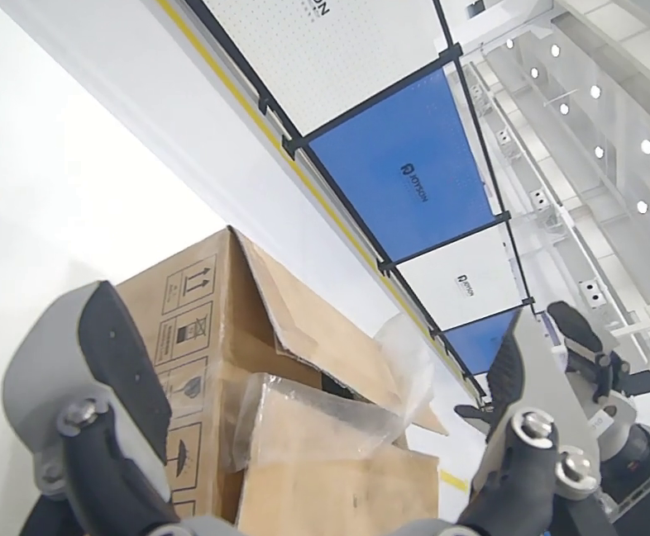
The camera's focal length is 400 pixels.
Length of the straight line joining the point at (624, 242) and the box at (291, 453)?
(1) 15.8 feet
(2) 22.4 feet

2

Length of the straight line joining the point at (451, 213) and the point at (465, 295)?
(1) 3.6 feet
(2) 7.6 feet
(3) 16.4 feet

1

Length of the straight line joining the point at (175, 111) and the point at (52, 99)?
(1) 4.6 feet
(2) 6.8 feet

1

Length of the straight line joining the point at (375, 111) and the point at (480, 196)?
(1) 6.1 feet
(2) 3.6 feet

2

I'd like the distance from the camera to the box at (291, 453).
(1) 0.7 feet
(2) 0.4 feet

1

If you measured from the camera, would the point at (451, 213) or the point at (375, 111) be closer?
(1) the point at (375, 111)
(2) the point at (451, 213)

1

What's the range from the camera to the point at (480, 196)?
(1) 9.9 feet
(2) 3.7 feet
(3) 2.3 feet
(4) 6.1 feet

1

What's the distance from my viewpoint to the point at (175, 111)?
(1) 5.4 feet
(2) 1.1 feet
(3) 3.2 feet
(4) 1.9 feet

1

